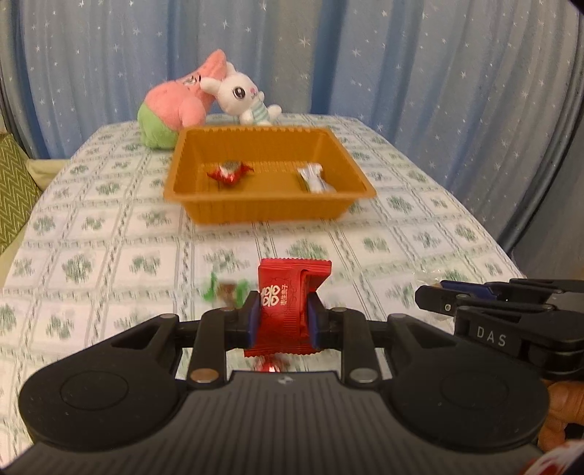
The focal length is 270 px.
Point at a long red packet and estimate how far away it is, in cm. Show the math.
Location: (287, 281)
Edges: (281, 352), (296, 259)
Size in the image = √((296 - 281)² + (352 - 259)²) = 94 px
Physical size ≈ 5.3 cm
Distance = focal length × physical size / size in the image = 270 × 5.3 / 94 = 15.2 cm
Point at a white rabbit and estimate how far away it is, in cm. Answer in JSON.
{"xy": [238, 96], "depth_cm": 50.5}
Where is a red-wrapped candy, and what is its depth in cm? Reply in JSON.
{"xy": [230, 172], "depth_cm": 40.8}
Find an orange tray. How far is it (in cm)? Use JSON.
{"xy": [203, 203], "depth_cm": 32.0}
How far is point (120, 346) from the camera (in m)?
0.071
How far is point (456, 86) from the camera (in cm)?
70.4
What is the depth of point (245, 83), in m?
0.518
